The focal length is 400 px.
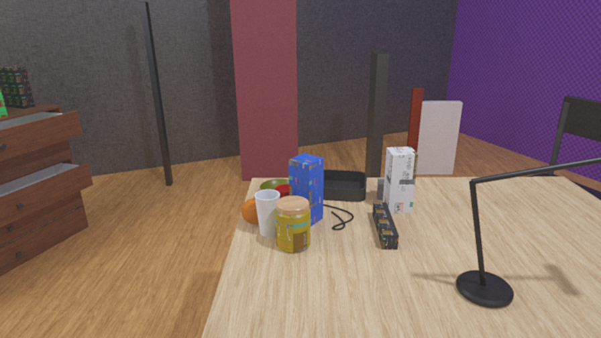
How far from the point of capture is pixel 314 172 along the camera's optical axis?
107.6cm

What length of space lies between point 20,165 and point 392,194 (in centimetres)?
189.3

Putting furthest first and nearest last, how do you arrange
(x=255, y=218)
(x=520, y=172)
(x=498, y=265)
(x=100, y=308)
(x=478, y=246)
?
(x=100, y=308)
(x=255, y=218)
(x=498, y=265)
(x=478, y=246)
(x=520, y=172)

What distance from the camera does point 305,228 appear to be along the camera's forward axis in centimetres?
98.5

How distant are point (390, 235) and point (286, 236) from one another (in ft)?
0.845

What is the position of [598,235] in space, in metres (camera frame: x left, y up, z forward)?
(-0.795, -0.178, 1.065)

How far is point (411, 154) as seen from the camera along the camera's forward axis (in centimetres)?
112.5

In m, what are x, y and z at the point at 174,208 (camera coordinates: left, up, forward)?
(0.853, -0.265, 2.695)

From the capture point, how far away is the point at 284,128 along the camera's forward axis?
294.8 cm

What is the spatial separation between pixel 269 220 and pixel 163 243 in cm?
145.2

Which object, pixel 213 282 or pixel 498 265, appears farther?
pixel 213 282

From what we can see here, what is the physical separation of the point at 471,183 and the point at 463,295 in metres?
0.247

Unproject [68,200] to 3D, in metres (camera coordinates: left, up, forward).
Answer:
(1.338, -0.184, 2.306)

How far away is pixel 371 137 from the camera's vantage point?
259.8cm

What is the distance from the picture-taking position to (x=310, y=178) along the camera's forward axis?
3.499 feet

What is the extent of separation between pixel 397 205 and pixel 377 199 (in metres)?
0.104

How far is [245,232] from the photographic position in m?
1.099

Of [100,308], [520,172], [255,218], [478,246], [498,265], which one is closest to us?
[520,172]

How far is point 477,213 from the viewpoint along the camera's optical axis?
78.9 centimetres

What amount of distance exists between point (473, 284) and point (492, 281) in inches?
1.76

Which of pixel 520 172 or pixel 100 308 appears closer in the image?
pixel 520 172

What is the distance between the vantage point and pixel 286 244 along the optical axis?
3.250ft
